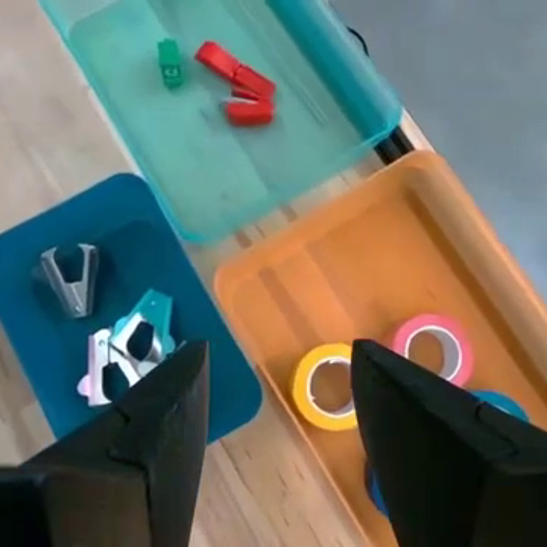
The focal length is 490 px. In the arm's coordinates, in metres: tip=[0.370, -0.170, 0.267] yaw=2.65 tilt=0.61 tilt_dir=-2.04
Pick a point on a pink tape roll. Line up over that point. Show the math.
Pink tape roll: pixel (435, 325)
Where the gripper would land: (261, 385)
Error right in the image ≈ 0.129 m
Error up in the image ≈ 0.044 m
Image right, in the arm's axes = (cos(yaw), sin(yaw)) = (cos(2.65), sin(2.65)) = (-0.882, 0.472)
Image up, in the arm's axes = (-sin(yaw), cos(yaw)) = (-0.472, -0.882)
Move = error right × image right + error up × image up = 0.129 × (-0.882, 0.472) + 0.044 × (-0.472, -0.882) = (-0.135, 0.022) m
Goal = tip + move = (0.370, -0.170) + (-0.135, 0.022) = (0.235, -0.148) m
Length of the move = √((-0.135)² + 0.022²) = 0.137 m
Lined up already (within 0.02 m)? 0.137 ≥ 0.02, so no
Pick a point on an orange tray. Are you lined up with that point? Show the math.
Orange tray: pixel (394, 256)
Where the gripper would land: (261, 385)
Error right in the image ≈ 0.109 m
Error up in the image ≈ 0.104 m
Image right, in the arm's axes = (cos(yaw), sin(yaw)) = (cos(2.65), sin(2.65)) = (-0.882, 0.472)
Image up, in the arm's axes = (-sin(yaw), cos(yaw)) = (-0.472, -0.882)
Move = error right × image right + error up × image up = 0.109 × (-0.882, 0.472) + 0.104 × (-0.472, -0.882) = (-0.145, -0.040) m
Goal = tip + move = (0.370, -0.170) + (-0.145, -0.040) = (0.225, -0.210) m
Length of the move = √((-0.145)² + (-0.040)²) = 0.150 m
Lined up (within 0.02 m)? 0.150 ≥ 0.02, so no
